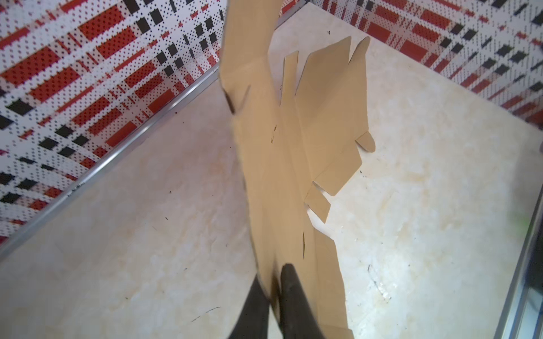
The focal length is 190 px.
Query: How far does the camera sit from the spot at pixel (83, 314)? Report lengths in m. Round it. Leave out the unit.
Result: 0.31
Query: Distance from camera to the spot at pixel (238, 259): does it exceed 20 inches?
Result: no
